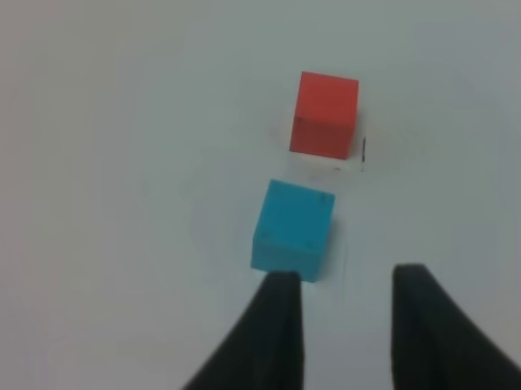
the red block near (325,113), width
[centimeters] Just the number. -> 4
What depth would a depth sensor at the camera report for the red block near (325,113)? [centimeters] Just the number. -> 41
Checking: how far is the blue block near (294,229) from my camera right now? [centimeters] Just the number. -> 36
